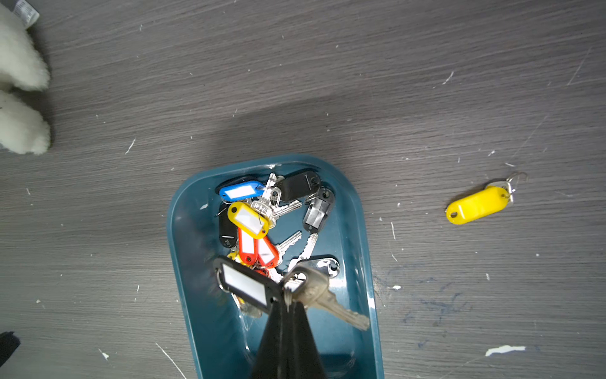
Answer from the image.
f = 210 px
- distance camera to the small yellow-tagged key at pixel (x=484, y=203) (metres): 0.183
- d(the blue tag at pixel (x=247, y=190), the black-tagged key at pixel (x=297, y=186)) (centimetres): 5.0
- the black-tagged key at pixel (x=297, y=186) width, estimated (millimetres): 21
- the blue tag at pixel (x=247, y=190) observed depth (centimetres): 20.7
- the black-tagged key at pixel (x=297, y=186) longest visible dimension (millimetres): 38
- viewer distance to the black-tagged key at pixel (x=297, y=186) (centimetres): 19.9
